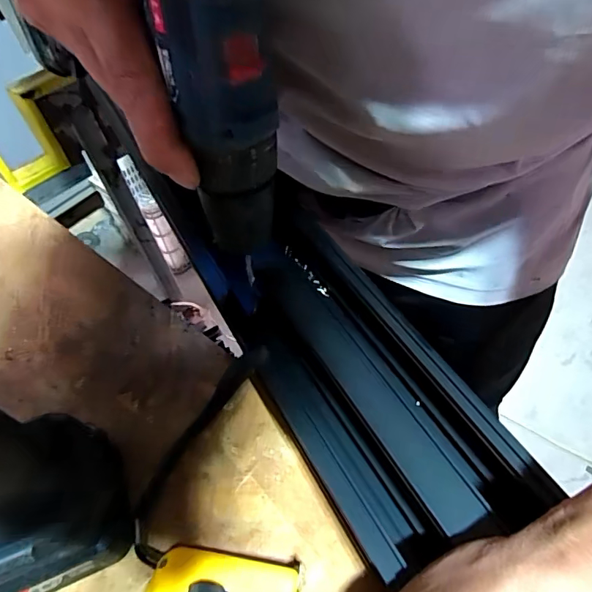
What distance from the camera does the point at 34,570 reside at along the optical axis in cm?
20.1

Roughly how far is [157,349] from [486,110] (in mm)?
241

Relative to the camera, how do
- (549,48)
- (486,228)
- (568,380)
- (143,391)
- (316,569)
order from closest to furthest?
(549,48) → (316,569) → (143,391) → (486,228) → (568,380)

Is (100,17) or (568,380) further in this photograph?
(568,380)

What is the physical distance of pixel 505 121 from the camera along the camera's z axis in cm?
22.0

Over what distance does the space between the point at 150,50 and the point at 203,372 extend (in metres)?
0.180

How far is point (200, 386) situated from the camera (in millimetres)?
291

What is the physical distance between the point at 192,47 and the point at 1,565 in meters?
0.226

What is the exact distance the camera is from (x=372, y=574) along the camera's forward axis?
0.208m

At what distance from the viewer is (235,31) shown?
0.607 ft

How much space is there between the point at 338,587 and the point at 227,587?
0.177 ft

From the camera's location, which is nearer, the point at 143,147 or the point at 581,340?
the point at 143,147

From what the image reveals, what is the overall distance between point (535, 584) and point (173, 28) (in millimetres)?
233

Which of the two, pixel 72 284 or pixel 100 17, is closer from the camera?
pixel 100 17

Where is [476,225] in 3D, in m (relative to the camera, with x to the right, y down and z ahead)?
(0.143, -0.054, 0.356)

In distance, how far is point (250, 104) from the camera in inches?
8.03

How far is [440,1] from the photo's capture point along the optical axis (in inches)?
7.27

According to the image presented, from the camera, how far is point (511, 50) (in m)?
0.189

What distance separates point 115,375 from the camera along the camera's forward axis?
0.303 metres

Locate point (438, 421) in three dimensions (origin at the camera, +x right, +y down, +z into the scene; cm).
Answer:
(8.2, 7.2, 25.2)

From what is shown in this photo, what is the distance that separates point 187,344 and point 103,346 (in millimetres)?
60

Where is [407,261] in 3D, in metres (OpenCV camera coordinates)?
(0.100, -0.029, 0.405)

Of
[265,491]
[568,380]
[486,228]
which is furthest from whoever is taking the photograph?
[568,380]
